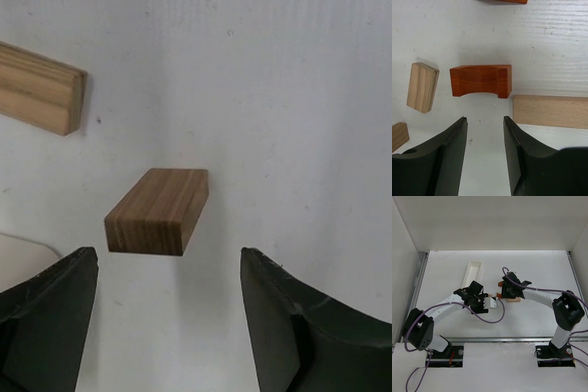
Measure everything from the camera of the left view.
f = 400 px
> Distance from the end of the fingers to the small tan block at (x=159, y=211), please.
The small tan block at (x=159, y=211) is 17 mm away.
